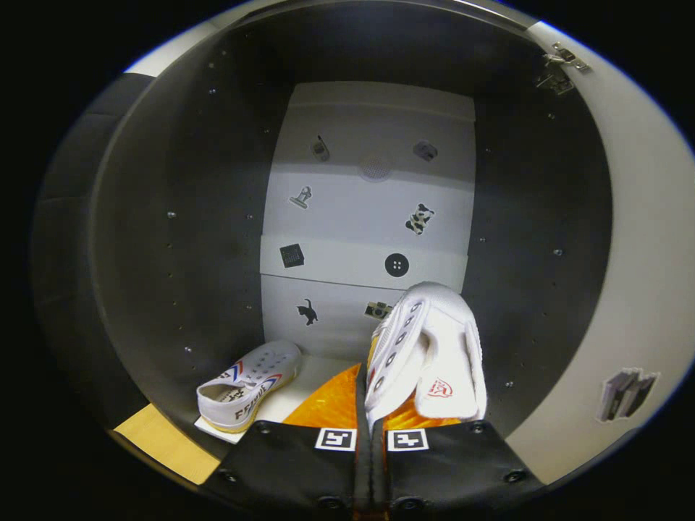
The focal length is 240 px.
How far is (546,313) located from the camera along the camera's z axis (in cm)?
13.7

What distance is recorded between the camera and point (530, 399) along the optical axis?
0.117 metres

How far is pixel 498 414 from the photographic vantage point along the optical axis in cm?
15.4

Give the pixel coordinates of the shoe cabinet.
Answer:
(196, 239)

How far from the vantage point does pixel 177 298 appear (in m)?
0.188

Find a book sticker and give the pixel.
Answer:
(622, 395)

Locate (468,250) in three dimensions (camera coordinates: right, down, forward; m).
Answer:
(0.191, -0.020, 0.344)

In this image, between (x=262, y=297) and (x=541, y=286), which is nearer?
(x=541, y=286)

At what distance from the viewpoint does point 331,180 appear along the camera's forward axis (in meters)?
0.357

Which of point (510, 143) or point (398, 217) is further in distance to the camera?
point (398, 217)

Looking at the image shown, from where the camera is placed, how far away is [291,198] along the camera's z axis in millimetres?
367

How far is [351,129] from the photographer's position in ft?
1.123

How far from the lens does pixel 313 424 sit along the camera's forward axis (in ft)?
0.237

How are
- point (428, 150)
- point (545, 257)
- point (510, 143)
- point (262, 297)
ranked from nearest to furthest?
1. point (545, 257)
2. point (510, 143)
3. point (428, 150)
4. point (262, 297)

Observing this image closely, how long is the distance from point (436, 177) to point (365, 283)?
0.226 metres

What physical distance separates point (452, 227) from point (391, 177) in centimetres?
13.3

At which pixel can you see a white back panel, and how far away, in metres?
(370, 218), 0.358 metres

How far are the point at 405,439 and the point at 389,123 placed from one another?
1.440ft

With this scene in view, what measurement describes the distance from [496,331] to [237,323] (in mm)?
343

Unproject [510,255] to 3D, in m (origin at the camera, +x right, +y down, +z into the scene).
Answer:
(0.175, -0.008, 0.214)

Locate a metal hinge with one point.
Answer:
(562, 68)
